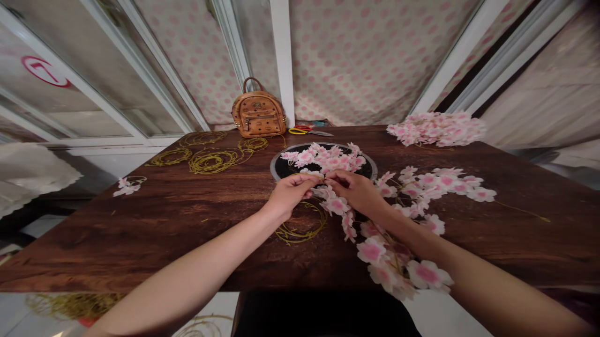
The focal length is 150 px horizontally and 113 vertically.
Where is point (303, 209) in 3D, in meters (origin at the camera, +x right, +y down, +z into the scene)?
(0.021, 0.123, 0.317)

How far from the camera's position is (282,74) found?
0.53 m

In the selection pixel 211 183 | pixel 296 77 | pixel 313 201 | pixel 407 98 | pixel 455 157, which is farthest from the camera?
pixel 407 98

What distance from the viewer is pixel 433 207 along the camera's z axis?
314 millimetres

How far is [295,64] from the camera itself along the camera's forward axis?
1.924 feet

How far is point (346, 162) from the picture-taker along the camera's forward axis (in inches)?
14.57

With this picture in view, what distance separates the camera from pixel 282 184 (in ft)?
0.90

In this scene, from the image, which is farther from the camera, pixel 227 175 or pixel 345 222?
pixel 227 175

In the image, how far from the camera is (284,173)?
16.73 inches

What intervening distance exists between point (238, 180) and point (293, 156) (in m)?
0.18

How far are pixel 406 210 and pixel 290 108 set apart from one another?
60.8 cm

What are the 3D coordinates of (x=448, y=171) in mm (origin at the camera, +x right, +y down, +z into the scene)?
(370, 16, 349)

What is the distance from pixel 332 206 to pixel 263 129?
0.47 m

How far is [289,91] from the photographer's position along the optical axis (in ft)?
1.87

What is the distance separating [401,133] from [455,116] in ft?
0.52

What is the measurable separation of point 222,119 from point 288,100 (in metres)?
0.39

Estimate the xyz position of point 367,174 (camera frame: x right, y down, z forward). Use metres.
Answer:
(0.208, 0.030, 0.407)

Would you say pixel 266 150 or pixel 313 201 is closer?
pixel 313 201

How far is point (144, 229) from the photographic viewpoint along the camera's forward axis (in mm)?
299

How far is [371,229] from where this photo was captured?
253 mm

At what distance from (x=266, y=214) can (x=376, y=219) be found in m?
0.17

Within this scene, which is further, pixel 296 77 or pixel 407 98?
pixel 407 98

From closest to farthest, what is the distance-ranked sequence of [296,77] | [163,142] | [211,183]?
[211,183] < [296,77] < [163,142]
